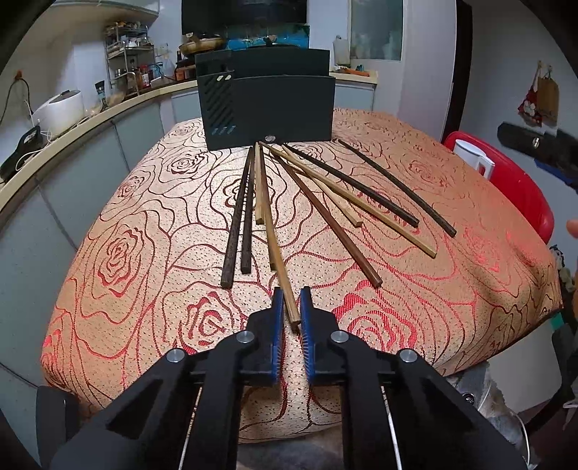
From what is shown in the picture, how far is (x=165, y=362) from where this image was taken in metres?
0.061

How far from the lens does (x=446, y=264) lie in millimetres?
157

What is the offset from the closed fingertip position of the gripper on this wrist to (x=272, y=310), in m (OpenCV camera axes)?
(-0.007, -0.002, -0.031)

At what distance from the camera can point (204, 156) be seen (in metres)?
0.308

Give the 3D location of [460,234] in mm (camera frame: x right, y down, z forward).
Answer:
(182, -6, 184)

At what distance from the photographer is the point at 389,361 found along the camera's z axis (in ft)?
0.226

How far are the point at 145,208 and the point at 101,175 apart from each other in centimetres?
61.5

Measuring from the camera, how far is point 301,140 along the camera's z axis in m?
0.340

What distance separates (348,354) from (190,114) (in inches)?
50.44

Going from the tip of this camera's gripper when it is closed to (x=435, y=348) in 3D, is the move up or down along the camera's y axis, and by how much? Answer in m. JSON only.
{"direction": "down", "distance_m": 0.034}

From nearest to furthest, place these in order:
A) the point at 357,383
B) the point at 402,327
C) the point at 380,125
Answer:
the point at 357,383
the point at 402,327
the point at 380,125

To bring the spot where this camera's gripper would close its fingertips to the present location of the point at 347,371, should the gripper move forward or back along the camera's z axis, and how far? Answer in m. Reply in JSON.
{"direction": "back", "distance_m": 0.069}

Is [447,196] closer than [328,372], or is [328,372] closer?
[328,372]

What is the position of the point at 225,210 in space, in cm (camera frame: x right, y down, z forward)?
(-6.0, -2.8, 20.7)

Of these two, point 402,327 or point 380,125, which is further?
point 380,125

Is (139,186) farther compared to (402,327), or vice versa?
(139,186)

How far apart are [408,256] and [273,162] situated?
7.98 inches

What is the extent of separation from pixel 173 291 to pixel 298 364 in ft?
0.325

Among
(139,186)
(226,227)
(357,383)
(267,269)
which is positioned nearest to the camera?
(357,383)

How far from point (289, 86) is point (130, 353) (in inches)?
14.07

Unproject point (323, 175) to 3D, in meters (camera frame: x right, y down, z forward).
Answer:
(0.043, -0.077, 0.257)

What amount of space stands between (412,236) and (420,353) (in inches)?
4.22

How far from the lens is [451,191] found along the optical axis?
0.808 ft

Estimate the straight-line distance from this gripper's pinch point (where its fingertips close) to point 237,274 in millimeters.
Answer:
44

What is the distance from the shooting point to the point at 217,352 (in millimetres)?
68

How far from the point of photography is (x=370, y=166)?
279 mm

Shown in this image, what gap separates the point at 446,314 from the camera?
12.3 cm
